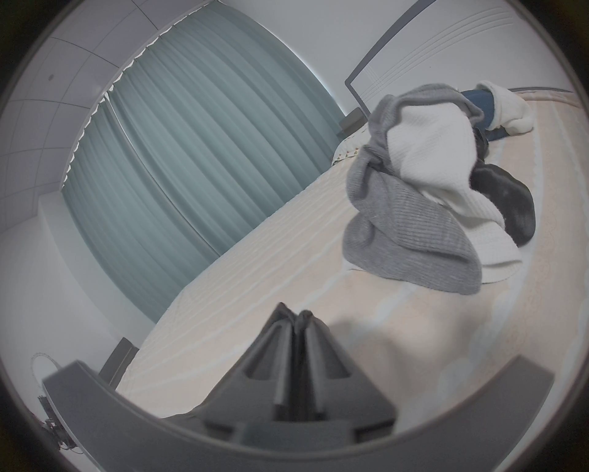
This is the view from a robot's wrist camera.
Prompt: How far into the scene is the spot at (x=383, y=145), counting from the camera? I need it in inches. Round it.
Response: I'd estimate 6 inches.

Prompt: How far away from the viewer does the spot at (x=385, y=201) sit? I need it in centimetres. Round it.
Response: It's about 14 centimetres away.

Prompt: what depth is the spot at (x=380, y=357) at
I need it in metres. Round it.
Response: That's 0.09 metres.

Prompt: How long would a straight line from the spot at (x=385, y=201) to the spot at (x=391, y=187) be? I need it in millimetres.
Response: approx 15 millimetres

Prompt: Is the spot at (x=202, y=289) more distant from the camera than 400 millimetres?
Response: yes

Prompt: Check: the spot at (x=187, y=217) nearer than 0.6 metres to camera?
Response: no

